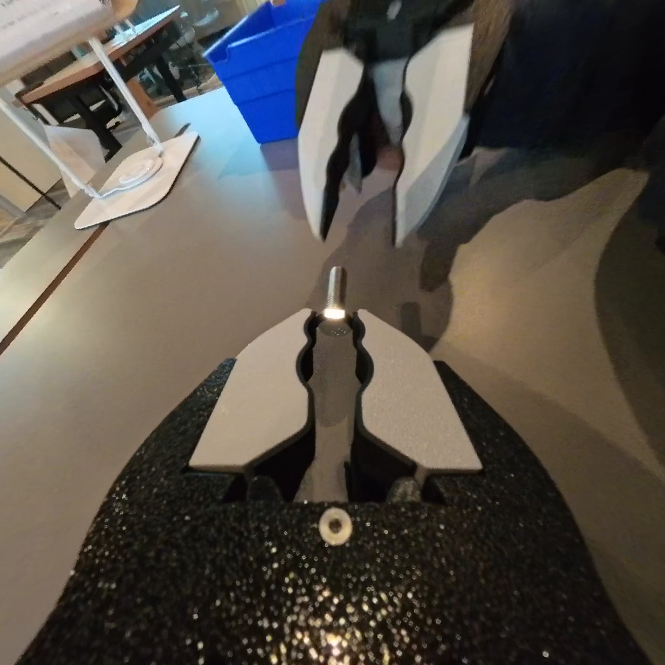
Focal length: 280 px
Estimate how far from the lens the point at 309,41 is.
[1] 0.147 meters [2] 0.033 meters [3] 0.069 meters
[1] 0.147 meters
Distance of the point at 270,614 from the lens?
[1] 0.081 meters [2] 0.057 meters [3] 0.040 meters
[3] 0.040 meters
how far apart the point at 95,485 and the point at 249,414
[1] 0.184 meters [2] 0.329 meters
[1] 0.184 meters
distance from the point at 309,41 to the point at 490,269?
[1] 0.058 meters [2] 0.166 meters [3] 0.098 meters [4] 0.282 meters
[2] 0.166 meters
